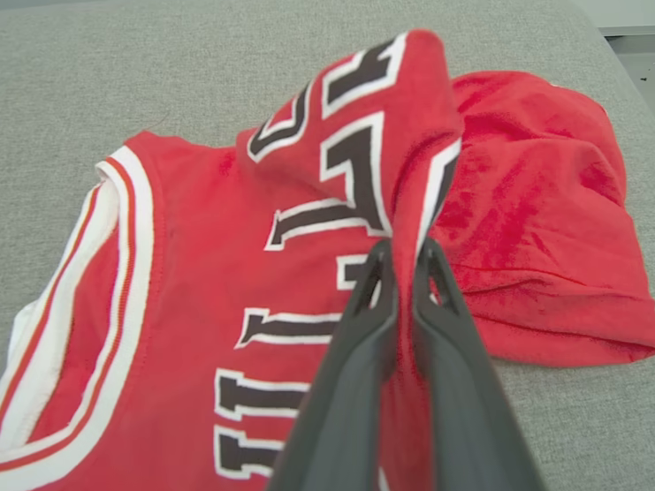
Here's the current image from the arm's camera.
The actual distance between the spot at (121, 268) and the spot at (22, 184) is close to 10.5 cm.
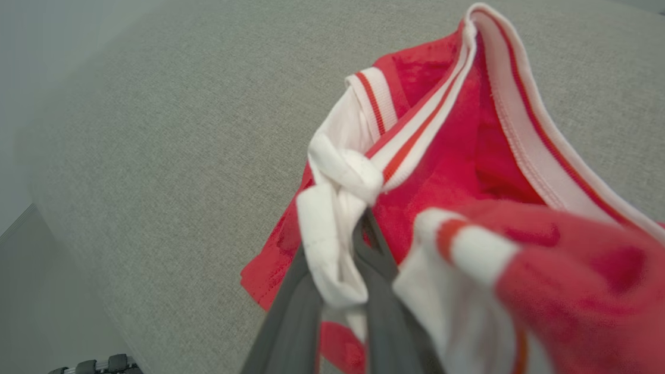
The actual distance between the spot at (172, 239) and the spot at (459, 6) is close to 31.2 cm.
